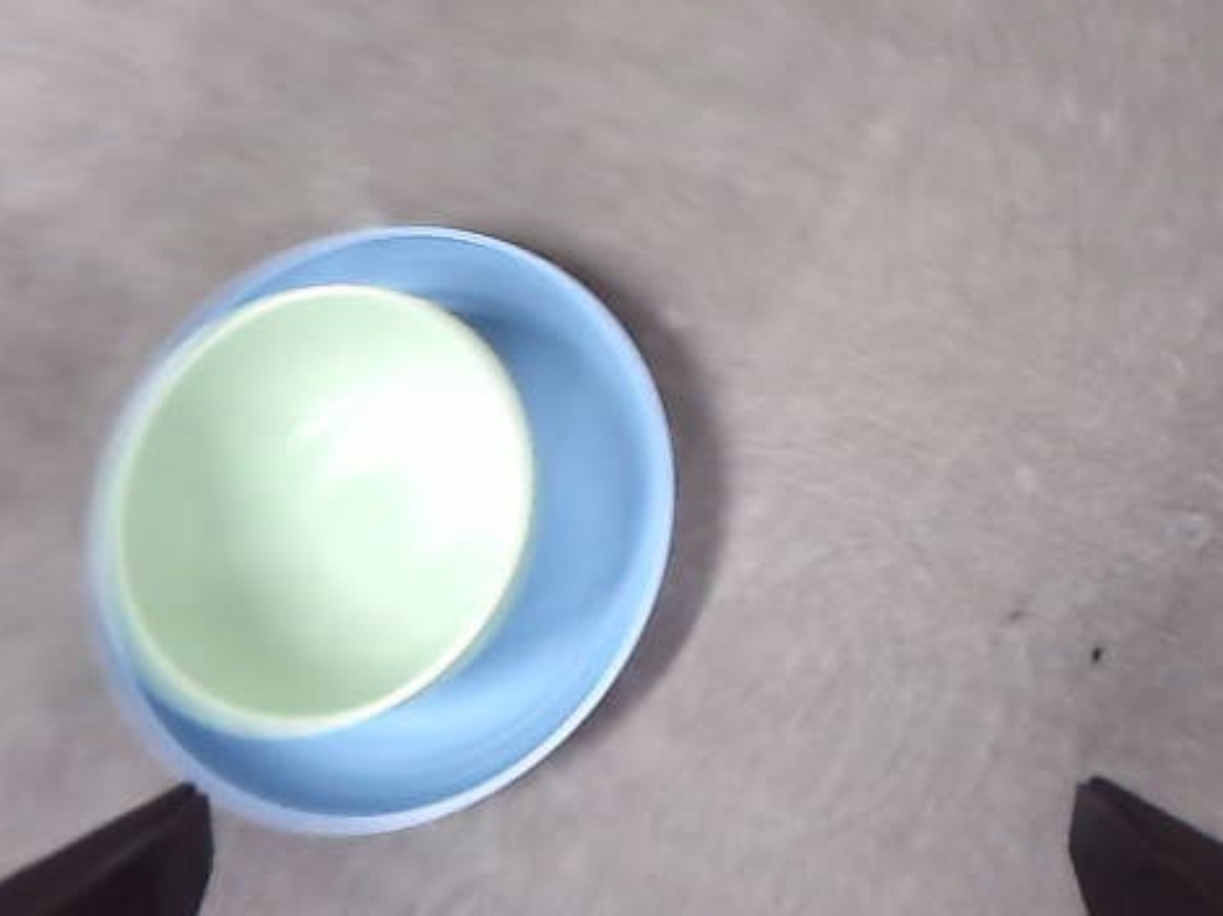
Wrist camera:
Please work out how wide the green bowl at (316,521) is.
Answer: 5.2in
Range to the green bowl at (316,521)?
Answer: 15.4in
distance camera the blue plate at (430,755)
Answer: 14.4in
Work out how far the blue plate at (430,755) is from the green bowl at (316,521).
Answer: 3.5in
